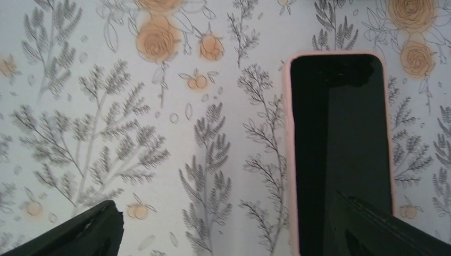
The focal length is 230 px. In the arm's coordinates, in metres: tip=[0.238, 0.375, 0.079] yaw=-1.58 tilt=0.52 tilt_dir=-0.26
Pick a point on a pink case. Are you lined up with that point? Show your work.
Pink case: pixel (340, 144)
Going straight down, the gripper lands at: (218, 183)
Gap right in the picture ≈ 0.085 m
Gap up in the picture ≈ 0.027 m
Picture right, in the arm's axes = (cos(yaw), sin(yaw)) = (cos(-1.58), sin(-1.58)) = (-0.009, -1.000)
Picture up, in the arm's axes = (-sin(yaw), cos(yaw)) = (1.000, -0.009)
Move = gap right × picture right + gap up × picture up = 0.085 × (-0.009, -1.000) + 0.027 × (1.000, -0.009) = (0.026, -0.085) m
Goal = tip + move = (0.238, 0.375) + (0.026, -0.085) = (0.264, 0.290) m
Distance to move = √(0.026² + (-0.085)²) = 0.089 m
Lined up (within 0.02 m)? 0.089 ≥ 0.02, so no
